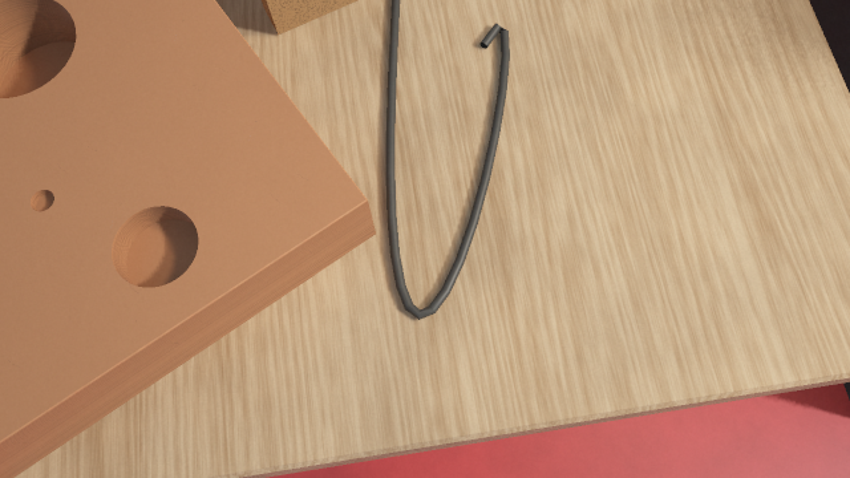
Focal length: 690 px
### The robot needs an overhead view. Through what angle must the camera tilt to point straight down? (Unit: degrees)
21°.

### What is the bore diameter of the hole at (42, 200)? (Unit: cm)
1 cm.

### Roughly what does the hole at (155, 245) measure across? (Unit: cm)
3 cm.

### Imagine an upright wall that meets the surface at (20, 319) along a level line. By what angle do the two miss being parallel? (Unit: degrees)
90°.

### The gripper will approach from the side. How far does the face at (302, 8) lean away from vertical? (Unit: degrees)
0°.

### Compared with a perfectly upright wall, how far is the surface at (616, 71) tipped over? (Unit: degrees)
90°.

